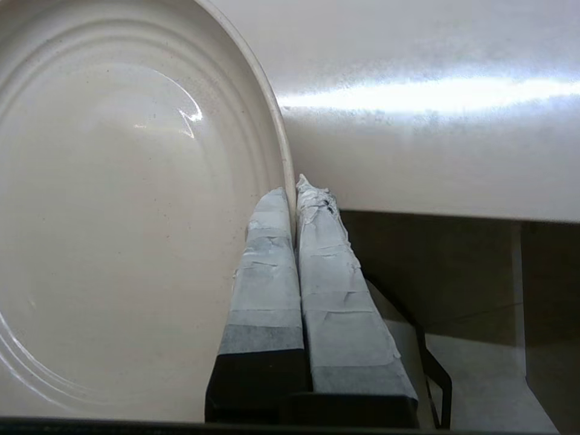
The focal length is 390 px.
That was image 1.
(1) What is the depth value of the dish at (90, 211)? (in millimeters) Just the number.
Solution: 172
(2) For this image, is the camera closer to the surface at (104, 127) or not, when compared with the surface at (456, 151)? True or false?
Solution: True
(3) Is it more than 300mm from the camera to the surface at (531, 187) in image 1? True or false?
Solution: False
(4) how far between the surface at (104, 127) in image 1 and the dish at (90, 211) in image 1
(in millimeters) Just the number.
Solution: 39
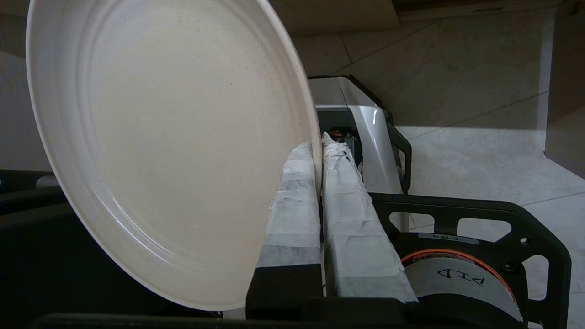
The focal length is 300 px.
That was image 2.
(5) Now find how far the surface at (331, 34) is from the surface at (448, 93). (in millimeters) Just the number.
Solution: 467
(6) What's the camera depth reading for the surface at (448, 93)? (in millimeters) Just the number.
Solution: 992
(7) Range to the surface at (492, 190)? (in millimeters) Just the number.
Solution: 1020
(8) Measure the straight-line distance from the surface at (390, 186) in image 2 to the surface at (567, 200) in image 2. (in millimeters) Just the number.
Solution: 643
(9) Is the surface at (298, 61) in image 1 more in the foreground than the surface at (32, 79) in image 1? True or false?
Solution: False
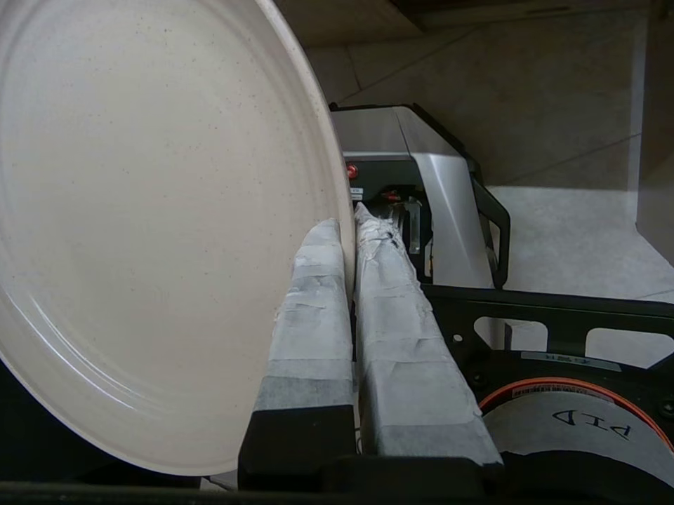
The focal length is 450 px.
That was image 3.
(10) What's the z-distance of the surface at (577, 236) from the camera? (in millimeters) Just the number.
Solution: 1041
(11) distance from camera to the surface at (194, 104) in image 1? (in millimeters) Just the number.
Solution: 160
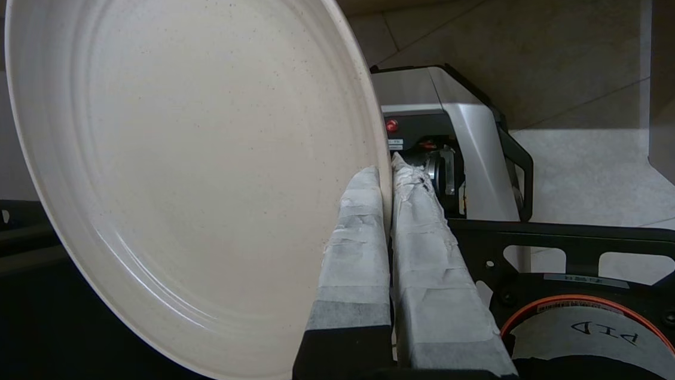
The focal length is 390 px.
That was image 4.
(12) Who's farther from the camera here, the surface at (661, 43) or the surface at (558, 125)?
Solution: surface at (558, 125)
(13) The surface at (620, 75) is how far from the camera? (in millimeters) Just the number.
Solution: 863
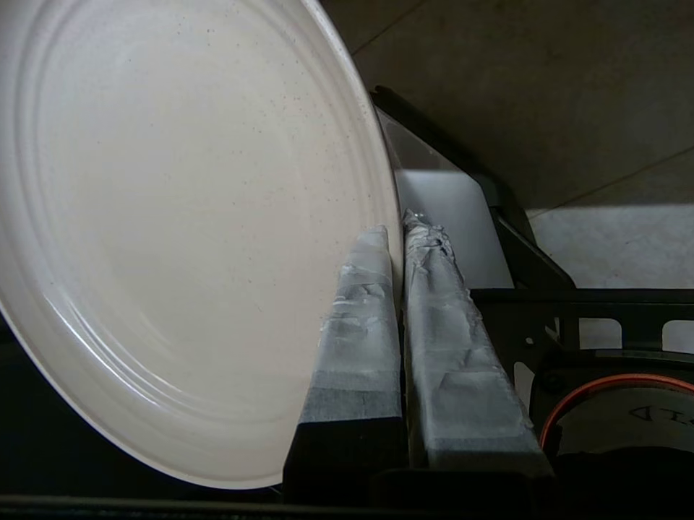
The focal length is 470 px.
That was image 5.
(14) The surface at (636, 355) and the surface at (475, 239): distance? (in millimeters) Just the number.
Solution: 263
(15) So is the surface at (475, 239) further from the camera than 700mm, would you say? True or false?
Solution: False
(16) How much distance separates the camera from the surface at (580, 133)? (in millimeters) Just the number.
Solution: 596
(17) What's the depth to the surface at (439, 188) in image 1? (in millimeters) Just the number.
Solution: 220
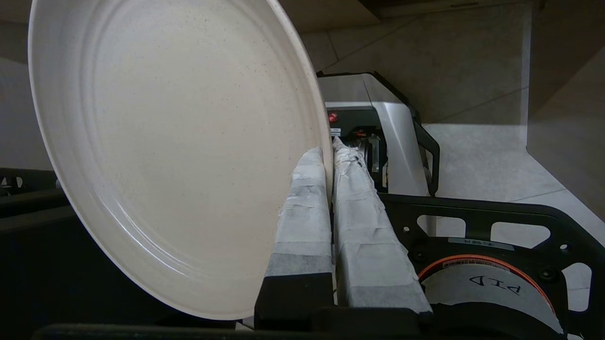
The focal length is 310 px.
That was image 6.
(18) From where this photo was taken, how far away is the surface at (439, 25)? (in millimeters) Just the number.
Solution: 955
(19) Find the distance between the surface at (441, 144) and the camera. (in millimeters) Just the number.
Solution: 1060
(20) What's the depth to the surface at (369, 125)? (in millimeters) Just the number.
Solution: 900
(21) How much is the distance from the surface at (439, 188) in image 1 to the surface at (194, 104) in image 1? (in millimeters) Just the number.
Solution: 140
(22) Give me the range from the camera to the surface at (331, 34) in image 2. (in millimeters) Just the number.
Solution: 1086
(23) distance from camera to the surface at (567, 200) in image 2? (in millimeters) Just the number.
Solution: 942
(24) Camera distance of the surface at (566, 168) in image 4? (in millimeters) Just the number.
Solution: 977
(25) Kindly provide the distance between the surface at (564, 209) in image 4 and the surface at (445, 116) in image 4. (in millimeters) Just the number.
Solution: 462
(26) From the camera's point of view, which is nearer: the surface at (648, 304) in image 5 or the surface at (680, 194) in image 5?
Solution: surface at (648, 304) in image 5
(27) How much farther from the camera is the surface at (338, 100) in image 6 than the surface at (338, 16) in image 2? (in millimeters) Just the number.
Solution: 173
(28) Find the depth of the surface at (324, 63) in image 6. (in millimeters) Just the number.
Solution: 1150
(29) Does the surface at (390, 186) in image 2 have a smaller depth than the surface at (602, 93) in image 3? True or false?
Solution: True
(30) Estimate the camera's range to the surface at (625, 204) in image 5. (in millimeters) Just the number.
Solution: 596
